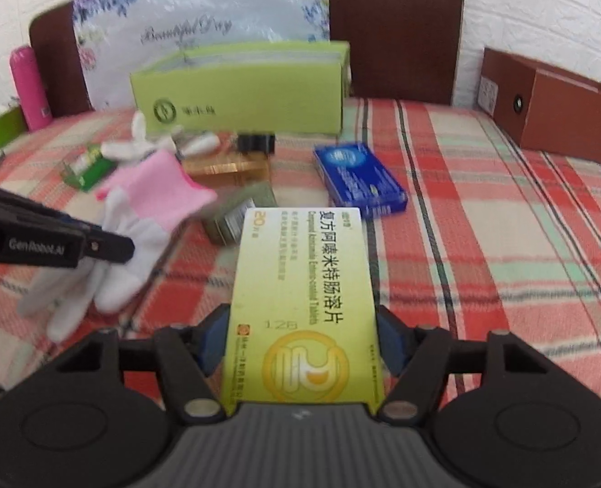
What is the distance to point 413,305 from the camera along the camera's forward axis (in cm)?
20.9

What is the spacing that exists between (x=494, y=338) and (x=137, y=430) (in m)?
0.090

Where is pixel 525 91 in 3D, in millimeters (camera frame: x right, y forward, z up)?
(290, 330, 192)

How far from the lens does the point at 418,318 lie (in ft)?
0.661

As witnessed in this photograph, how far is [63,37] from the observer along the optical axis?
0.461 meters

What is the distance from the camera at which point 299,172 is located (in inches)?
13.28

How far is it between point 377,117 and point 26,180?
51.1 cm

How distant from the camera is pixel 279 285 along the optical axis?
5.54 inches

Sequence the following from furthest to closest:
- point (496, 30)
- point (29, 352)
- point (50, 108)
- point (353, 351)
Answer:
1. point (50, 108)
2. point (496, 30)
3. point (29, 352)
4. point (353, 351)

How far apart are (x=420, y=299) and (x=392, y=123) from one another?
28.6cm

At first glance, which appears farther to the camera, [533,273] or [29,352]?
[533,273]

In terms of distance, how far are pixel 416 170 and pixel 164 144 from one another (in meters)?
0.282

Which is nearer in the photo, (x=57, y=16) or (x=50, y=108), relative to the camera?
(x=57, y=16)

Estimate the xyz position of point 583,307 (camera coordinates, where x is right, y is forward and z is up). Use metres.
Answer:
(0.220, 0.190, -0.053)

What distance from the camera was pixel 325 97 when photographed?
1.171ft

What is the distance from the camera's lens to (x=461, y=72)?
1.554 feet

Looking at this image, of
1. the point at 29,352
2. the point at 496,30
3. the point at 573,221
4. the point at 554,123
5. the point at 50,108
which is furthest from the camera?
the point at 50,108

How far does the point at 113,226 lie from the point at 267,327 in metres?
0.143

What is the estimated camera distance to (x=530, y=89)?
0.317 m

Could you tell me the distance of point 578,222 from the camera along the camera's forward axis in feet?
0.875

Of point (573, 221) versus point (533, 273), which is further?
point (573, 221)

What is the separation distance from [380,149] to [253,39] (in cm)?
29.5

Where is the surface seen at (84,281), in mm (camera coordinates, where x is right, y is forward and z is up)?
(-139, 185, -25)
